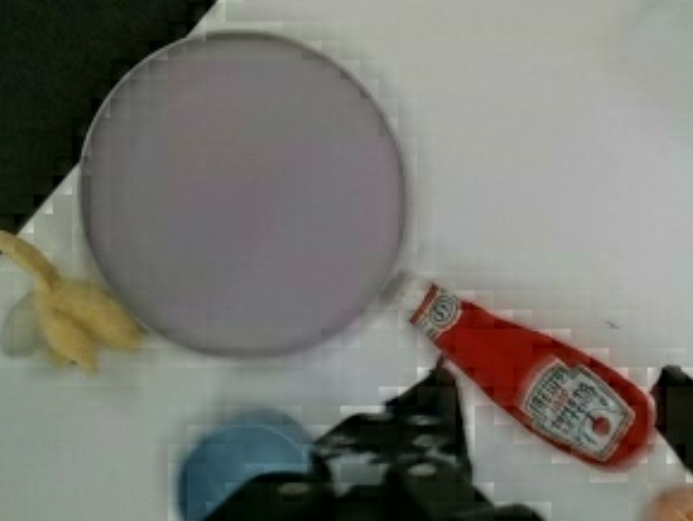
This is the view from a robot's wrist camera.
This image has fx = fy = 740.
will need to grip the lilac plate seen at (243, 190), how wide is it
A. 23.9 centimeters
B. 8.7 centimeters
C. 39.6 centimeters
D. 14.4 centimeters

A

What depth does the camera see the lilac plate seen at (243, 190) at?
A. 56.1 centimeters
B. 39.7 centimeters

A

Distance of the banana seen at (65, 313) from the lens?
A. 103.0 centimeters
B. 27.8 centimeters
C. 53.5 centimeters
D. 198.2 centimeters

C

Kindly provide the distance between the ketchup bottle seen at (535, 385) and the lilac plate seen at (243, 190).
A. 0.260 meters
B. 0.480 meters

A

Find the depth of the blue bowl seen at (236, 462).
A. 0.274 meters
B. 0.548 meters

B

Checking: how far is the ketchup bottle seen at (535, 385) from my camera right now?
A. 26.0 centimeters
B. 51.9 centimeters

B

